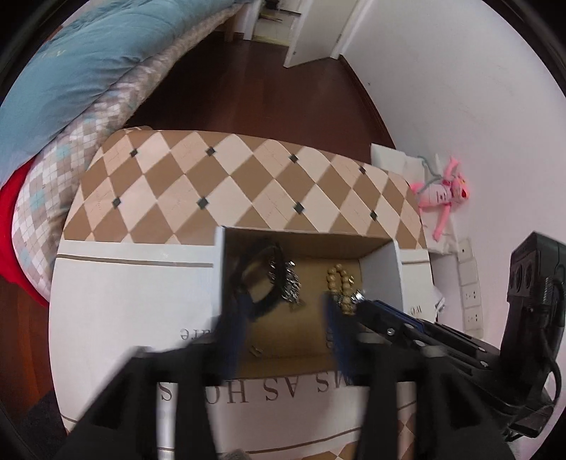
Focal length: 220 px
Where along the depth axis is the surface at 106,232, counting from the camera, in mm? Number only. 199
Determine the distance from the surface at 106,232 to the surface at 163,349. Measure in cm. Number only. 15.4
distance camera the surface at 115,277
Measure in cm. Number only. 18.7
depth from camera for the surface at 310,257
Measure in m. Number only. 0.249
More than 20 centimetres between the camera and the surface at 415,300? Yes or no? yes
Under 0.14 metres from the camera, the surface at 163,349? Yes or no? no
